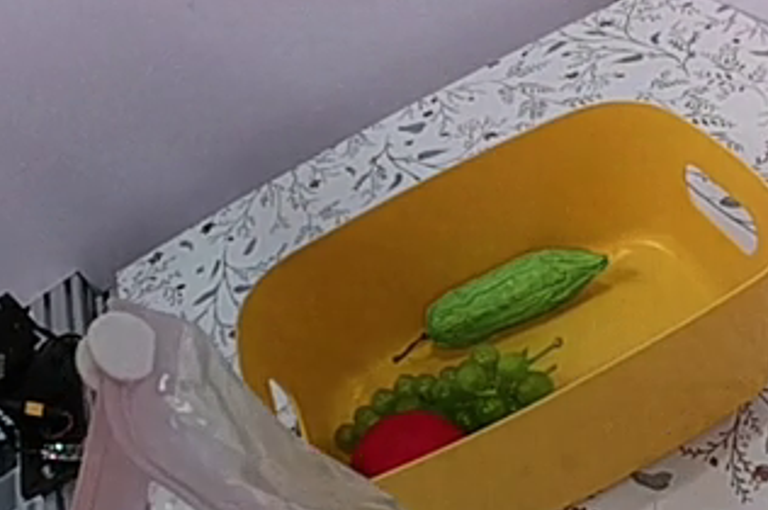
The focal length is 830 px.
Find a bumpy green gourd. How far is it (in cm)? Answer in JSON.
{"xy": [518, 297], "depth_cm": 54.6}
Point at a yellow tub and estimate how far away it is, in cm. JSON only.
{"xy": [633, 401], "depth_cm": 40.0}
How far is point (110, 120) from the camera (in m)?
0.810
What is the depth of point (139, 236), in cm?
90.0
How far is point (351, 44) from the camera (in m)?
0.844
